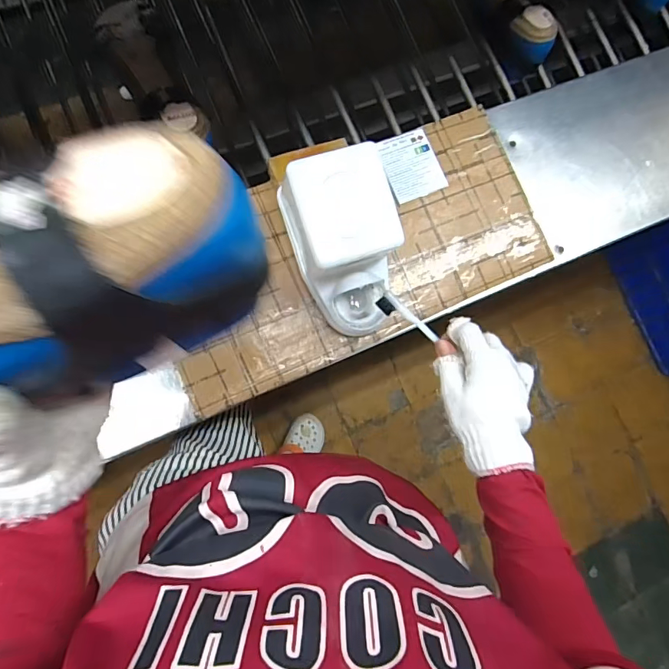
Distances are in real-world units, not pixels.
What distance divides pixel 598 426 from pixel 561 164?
112.1 centimetres

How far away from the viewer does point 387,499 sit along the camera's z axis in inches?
15.68

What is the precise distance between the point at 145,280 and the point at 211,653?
175 millimetres

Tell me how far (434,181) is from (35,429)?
1.734 feet

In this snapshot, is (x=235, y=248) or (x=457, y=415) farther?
(x=457, y=415)

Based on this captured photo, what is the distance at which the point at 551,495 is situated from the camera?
1416mm

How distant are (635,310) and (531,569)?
145.8 centimetres

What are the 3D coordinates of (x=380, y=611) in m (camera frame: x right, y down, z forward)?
(0.023, 0.140, 0.227)

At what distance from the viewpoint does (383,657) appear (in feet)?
0.678

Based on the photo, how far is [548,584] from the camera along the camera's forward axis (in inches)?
14.28

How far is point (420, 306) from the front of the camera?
56.9 centimetres

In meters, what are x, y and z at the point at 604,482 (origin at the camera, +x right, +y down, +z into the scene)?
(0.856, 0.471, 1.436)

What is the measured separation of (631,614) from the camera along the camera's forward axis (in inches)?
57.18

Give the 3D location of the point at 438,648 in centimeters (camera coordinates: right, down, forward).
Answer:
(4.9, 14.9, 21.5)

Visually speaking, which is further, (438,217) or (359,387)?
(359,387)

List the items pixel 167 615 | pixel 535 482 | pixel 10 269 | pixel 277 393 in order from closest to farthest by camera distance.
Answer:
pixel 10 269
pixel 167 615
pixel 535 482
pixel 277 393

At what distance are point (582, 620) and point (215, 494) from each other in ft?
0.996

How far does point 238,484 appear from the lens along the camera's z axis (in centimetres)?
37.0

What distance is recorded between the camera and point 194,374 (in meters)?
0.526

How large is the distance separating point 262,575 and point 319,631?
0.049m

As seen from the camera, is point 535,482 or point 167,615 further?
point 535,482

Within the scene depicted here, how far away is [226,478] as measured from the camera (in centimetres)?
37.2

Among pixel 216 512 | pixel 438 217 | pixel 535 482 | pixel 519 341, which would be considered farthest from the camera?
pixel 519 341
